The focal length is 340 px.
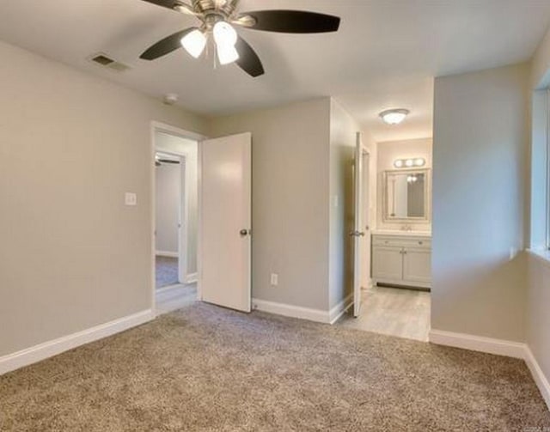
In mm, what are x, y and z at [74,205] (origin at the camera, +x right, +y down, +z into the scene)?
(-1632, -84, 2734)

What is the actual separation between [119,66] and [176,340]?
232cm

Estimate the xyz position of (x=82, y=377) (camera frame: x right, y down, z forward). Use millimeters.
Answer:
(-1306, 1094, 2275)

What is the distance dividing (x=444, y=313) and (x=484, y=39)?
2.10m

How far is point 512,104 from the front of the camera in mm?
2635

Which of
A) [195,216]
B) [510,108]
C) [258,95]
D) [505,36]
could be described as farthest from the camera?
[195,216]

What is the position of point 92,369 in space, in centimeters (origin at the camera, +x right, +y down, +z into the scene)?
(-129, 109, 238)

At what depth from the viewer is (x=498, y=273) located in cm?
269

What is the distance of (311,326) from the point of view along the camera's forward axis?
3258 mm

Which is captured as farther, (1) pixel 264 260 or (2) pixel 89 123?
(1) pixel 264 260

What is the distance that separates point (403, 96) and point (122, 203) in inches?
114

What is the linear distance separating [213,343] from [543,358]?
92.5 inches

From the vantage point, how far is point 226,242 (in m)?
3.86

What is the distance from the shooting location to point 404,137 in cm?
516

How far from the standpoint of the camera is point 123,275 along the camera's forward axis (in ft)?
10.4

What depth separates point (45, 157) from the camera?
100 inches

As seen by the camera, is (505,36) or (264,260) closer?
(505,36)

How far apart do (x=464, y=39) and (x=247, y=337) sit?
280 centimetres

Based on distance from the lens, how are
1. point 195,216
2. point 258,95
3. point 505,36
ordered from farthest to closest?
point 195,216
point 258,95
point 505,36

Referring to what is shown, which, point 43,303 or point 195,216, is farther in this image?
point 195,216

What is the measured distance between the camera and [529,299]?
250 cm

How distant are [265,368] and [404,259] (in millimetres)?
3160

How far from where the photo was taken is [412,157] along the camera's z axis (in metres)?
5.24
